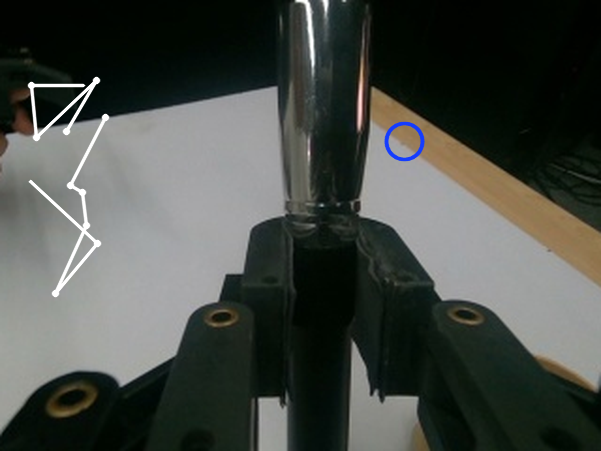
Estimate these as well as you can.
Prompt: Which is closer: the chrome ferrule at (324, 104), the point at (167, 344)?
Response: The chrome ferrule at (324, 104) is the nearer one.

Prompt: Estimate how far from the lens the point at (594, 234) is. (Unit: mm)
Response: 425 millimetres.

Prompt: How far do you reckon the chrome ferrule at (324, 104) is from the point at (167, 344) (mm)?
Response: ~242 millimetres

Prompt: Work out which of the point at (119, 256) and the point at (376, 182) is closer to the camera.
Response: The nearer one is the point at (119, 256).

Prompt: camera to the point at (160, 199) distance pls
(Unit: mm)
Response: Close to 385 millimetres.

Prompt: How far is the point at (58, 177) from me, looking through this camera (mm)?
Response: About 397 millimetres from the camera.

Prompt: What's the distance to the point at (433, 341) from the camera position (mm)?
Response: Somewhere near 69 millimetres.

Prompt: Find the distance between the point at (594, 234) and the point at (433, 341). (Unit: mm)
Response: Estimated: 451 millimetres.

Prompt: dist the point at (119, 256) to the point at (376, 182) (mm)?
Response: About 261 millimetres.

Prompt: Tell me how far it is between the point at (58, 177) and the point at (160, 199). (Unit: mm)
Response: ~111 millimetres

